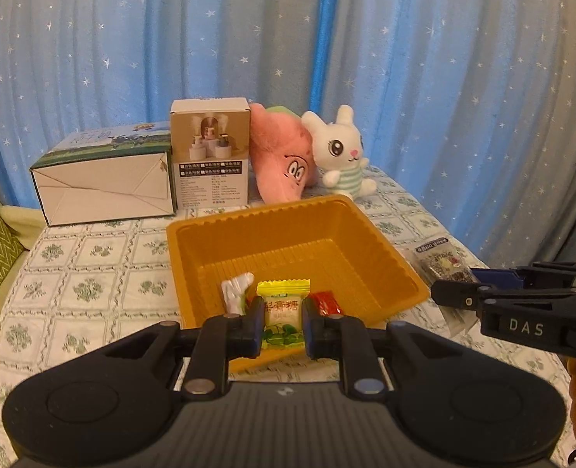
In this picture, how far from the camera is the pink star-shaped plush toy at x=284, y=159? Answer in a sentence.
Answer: Looking through the camera, the pink star-shaped plush toy at x=284, y=159 is about 51.8 cm away.
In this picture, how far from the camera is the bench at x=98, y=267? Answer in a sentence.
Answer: Looking through the camera, the bench at x=98, y=267 is about 36.8 cm away.
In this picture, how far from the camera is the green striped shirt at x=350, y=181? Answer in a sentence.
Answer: Looking through the camera, the green striped shirt at x=350, y=181 is about 53.7 cm away.
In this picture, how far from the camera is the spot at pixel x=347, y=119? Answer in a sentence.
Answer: Looking through the camera, the spot at pixel x=347, y=119 is about 53.2 cm away.
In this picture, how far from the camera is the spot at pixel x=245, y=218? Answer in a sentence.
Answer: Looking through the camera, the spot at pixel x=245, y=218 is about 38.9 cm away.
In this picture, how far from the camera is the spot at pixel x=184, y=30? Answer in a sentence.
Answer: Looking through the camera, the spot at pixel x=184, y=30 is about 55.9 cm away.
